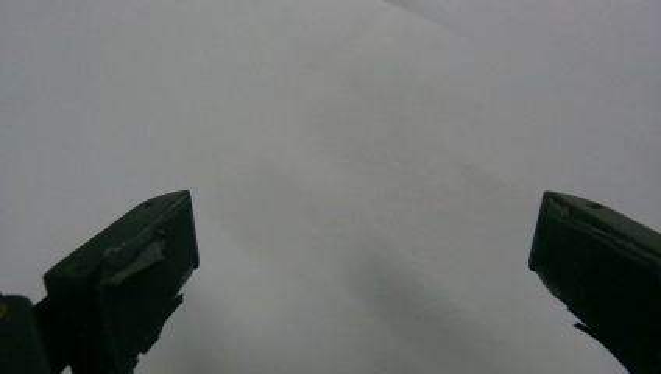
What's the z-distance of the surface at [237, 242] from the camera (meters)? 0.163 meters
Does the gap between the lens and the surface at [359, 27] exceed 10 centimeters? Yes
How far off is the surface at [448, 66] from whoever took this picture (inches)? 7.9 inches
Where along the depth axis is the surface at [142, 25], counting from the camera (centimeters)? 22.9 centimeters
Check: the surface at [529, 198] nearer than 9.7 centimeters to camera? No
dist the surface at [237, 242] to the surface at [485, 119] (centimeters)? 14.6 centimeters
